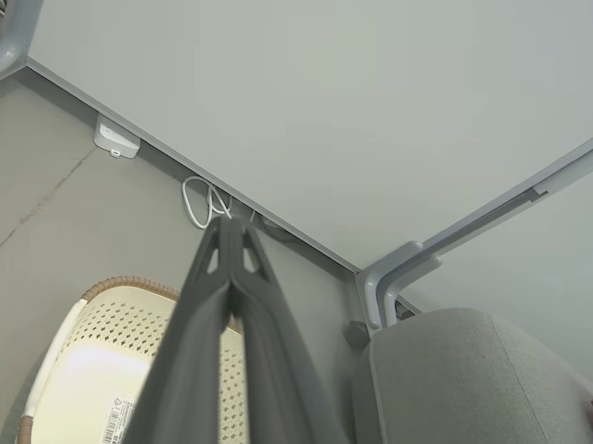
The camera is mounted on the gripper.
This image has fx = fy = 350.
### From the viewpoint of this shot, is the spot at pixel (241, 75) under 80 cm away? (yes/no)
yes

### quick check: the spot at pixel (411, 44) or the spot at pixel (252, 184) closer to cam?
the spot at pixel (411, 44)

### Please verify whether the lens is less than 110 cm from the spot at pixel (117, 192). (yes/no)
yes

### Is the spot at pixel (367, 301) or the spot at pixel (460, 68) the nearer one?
the spot at pixel (460, 68)

